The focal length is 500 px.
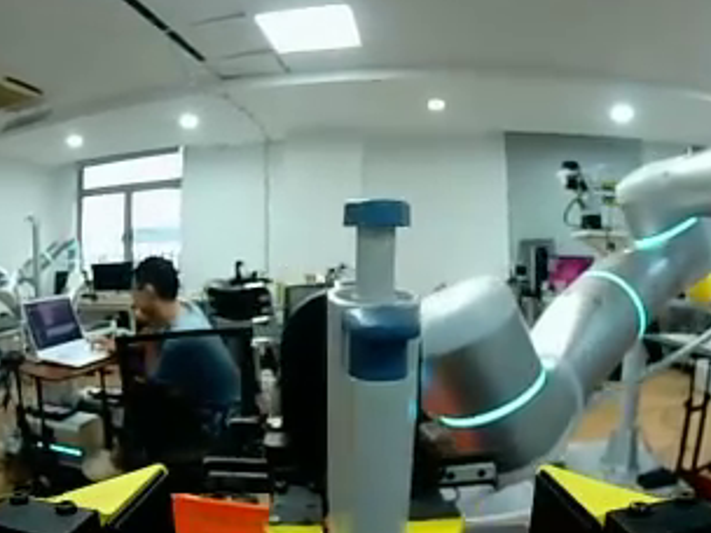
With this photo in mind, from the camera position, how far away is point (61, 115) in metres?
3.831

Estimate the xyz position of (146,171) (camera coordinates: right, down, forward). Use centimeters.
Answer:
(-242.9, -112.7, 536.6)

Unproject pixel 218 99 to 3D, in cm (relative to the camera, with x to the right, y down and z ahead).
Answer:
(-116.4, -144.5, 398.6)

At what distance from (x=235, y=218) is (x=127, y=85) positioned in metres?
2.035

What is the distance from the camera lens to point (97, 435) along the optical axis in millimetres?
2320

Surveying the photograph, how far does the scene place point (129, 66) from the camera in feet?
10.655

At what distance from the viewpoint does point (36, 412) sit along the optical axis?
7.172 ft

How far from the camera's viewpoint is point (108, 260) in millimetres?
5454

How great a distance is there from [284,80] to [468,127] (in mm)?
2289

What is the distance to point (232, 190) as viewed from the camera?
531.9cm

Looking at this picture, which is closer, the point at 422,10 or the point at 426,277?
the point at 422,10

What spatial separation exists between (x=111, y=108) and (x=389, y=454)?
4.517 meters

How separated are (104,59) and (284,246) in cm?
279.6

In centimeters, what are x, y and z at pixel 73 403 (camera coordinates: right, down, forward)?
(-171.2, 81.2, 258.6)

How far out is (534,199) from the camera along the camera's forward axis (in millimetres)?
5177

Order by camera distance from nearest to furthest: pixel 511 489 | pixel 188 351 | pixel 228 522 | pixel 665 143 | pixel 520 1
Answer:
1. pixel 228 522
2. pixel 188 351
3. pixel 511 489
4. pixel 520 1
5. pixel 665 143

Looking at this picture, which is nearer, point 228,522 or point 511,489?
point 228,522

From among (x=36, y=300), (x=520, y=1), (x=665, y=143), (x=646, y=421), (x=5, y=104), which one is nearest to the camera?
(x=36, y=300)

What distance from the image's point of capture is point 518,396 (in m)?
0.389

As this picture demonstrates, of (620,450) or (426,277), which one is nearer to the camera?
(620,450)

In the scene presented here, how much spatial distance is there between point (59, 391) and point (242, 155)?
342.6cm

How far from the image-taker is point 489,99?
419.3 cm

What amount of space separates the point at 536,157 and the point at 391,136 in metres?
1.625
